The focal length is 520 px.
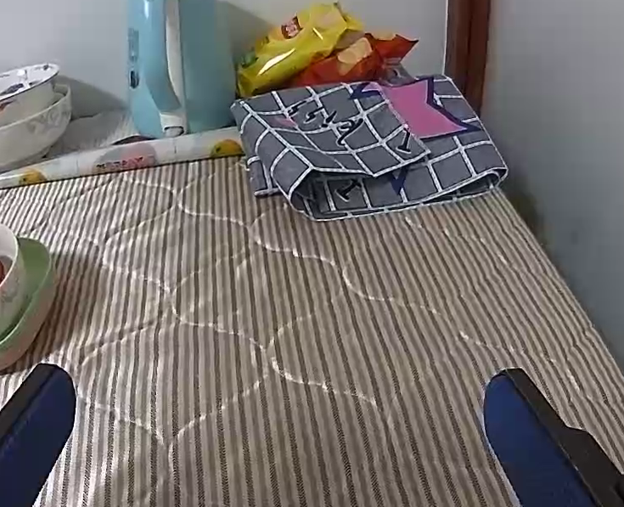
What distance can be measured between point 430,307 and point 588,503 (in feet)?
1.185

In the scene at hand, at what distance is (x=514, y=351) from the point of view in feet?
1.269

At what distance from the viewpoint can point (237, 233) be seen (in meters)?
0.500

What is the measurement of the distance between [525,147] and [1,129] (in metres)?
0.690

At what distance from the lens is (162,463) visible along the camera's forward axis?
0.319 metres

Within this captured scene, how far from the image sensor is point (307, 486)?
30.9cm

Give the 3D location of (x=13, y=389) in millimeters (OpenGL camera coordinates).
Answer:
(-233, -110, -354)

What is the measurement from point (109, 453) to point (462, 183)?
1.338 ft

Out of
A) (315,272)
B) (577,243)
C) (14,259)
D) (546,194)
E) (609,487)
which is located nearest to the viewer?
(609,487)

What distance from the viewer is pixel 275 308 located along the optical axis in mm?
427

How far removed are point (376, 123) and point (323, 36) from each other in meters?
0.155

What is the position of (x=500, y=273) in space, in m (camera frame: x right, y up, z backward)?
(0.171, -0.020, -0.454)

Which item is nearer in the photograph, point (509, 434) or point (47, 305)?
point (509, 434)

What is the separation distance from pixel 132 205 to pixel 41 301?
180 millimetres

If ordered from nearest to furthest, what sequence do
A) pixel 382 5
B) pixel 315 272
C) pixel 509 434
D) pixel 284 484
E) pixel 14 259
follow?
1. pixel 509 434
2. pixel 284 484
3. pixel 14 259
4. pixel 315 272
5. pixel 382 5

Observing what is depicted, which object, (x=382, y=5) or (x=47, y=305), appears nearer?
(x=47, y=305)

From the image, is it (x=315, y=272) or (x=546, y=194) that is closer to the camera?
(x=315, y=272)

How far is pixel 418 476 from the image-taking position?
0.313m

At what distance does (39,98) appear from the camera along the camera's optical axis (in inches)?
22.43

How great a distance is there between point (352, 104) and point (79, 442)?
1.446ft

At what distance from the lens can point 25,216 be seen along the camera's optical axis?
0.529 meters

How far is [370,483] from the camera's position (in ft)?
1.019

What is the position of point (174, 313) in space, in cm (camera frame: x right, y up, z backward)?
(-11.4, -5.1, -42.4)
